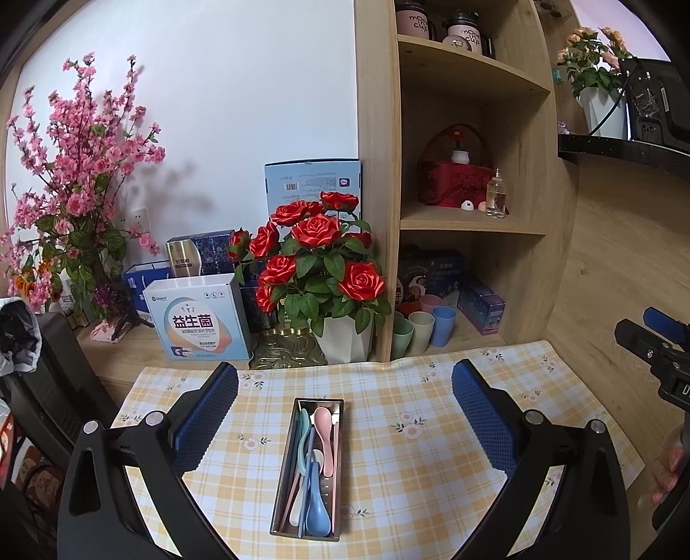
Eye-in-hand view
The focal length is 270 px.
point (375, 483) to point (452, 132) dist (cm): 85.6
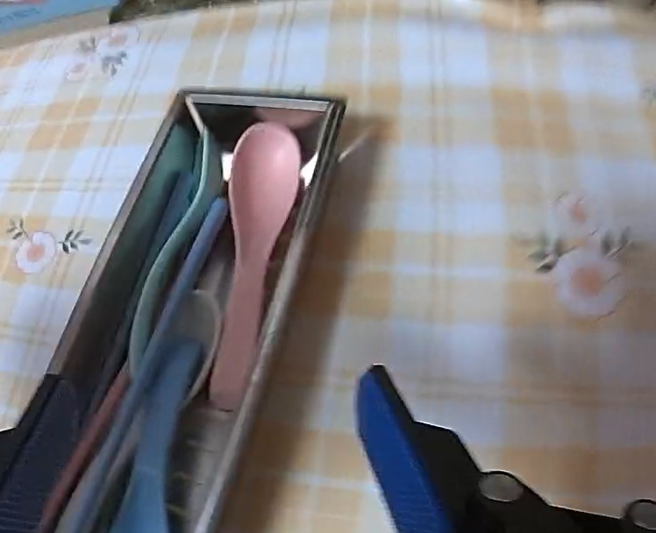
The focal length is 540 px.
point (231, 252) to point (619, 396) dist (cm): 19.9
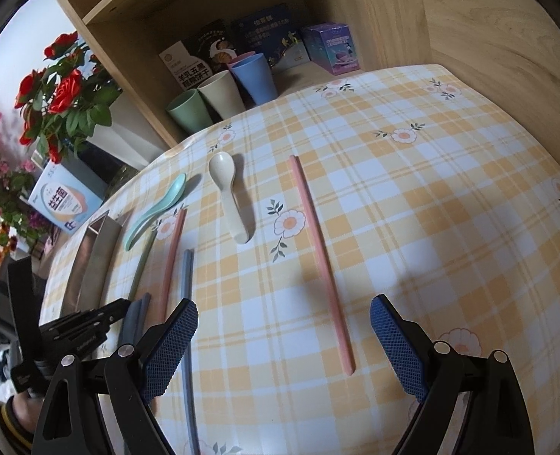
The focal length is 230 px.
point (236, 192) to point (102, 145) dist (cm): 34.2
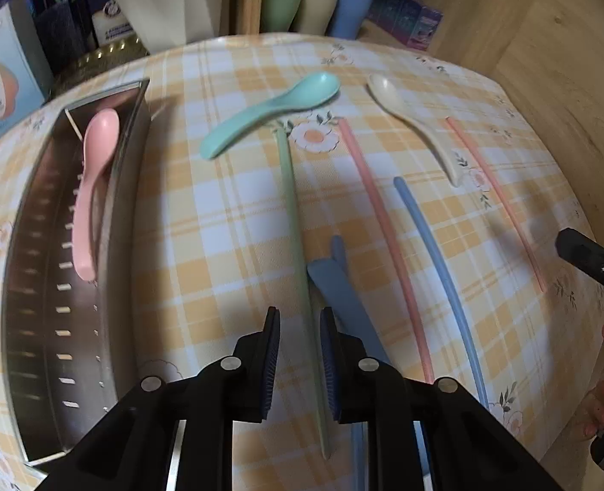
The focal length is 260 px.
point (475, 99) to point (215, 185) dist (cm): 42.4
